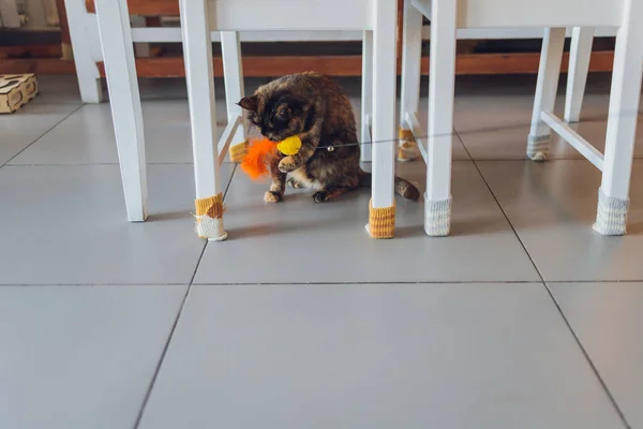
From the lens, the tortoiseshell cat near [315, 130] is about 2.02 meters away.
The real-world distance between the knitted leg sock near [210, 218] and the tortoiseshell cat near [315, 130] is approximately 0.28 meters.
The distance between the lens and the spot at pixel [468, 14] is 1.84 meters.
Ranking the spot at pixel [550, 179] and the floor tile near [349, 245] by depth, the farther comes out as the spot at pixel [550, 179].
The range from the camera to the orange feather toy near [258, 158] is 2.12 meters.
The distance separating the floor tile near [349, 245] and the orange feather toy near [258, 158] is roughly 0.31 meters.
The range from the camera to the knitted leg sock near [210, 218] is 1.96 meters.
